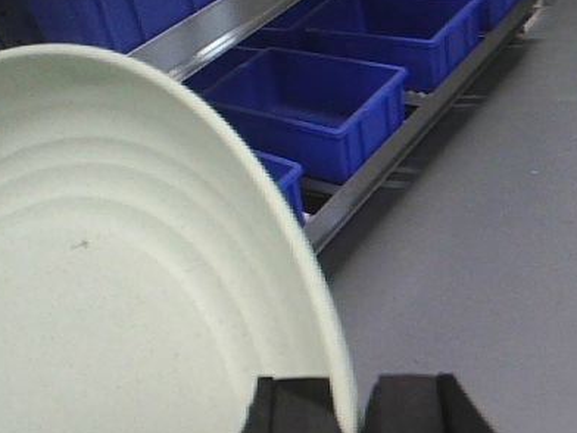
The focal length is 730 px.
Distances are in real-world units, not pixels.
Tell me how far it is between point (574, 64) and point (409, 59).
roughly 0.74 meters
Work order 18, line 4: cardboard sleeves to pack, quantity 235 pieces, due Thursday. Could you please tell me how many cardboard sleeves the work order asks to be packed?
235 pieces
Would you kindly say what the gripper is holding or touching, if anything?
The gripper appears to be holding the rim of a pale, round dish.
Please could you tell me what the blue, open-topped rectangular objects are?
They are plastic storage bins.
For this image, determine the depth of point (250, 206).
roughly 0.14 meters
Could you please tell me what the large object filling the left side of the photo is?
A pale plate or shallow dish
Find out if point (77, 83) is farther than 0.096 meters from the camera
yes
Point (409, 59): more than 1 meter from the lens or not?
yes
